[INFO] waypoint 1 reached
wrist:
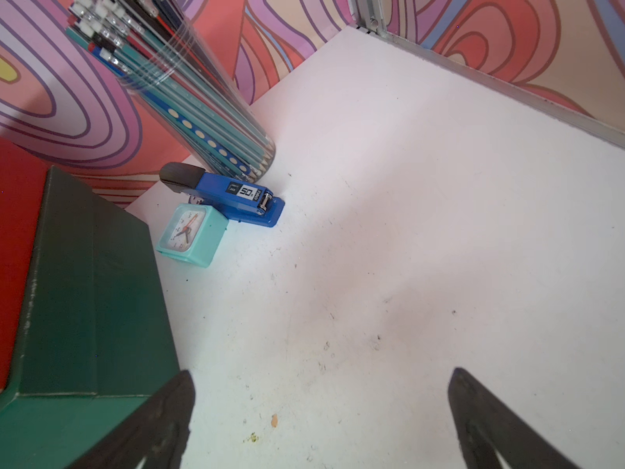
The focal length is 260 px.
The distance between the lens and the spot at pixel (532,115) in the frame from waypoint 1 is 22.5 cm.
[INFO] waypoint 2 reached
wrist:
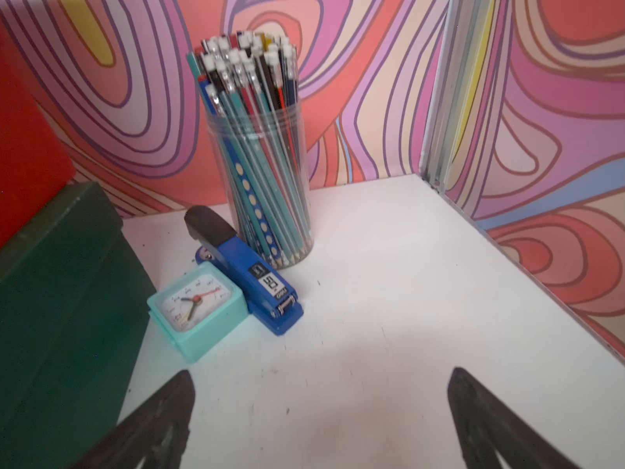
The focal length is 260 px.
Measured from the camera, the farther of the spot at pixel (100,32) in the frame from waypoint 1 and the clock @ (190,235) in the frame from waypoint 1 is the clock @ (190,235) in the frame from waypoint 1.
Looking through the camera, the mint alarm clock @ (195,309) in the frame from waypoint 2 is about 21.9 cm away.
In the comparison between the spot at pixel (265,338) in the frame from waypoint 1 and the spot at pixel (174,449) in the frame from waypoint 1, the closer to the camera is the spot at pixel (174,449) in the frame from waypoint 1.
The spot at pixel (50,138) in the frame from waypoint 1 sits 38.0 cm from the camera.
